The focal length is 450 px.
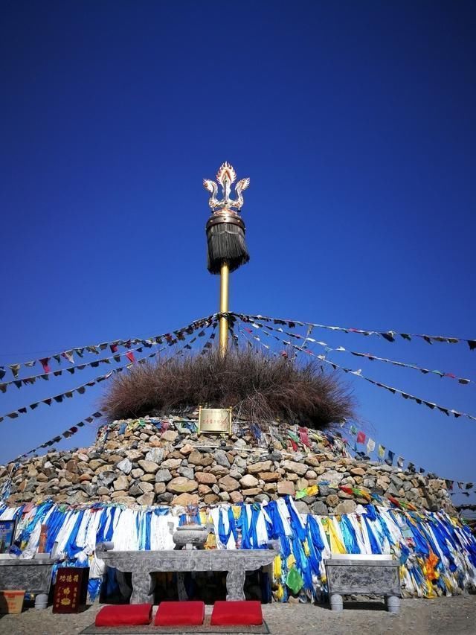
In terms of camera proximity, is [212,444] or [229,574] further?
[212,444]

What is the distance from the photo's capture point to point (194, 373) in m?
11.9

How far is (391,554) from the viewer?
315 inches

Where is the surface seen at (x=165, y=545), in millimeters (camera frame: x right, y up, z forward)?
(-1277, -4007, 7926)

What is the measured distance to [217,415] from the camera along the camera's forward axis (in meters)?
10.5

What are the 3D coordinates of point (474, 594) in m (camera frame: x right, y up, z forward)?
(4.33, -5.08, 8.26)

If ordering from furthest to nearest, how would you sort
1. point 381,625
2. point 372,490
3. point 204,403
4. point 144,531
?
point 204,403
point 372,490
point 144,531
point 381,625

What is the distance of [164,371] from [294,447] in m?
4.05

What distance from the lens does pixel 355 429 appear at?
40.4ft

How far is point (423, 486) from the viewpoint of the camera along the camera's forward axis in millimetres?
10359

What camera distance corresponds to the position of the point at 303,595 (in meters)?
7.45

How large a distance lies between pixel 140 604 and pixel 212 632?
46.3 inches

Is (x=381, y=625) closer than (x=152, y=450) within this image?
Yes

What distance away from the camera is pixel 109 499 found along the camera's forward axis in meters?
8.95

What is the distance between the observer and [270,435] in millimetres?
10531

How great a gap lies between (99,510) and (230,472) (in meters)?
2.62

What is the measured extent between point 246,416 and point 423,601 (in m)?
5.17

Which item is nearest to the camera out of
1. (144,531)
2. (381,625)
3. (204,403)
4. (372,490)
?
(381,625)

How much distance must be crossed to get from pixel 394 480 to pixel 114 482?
610cm

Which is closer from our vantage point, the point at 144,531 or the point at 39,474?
the point at 144,531

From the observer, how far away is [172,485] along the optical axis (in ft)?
29.6

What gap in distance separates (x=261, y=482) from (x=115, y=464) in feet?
10.3

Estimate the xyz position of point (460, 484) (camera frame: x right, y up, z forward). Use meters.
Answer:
(5.89, -4.42, 11.94)
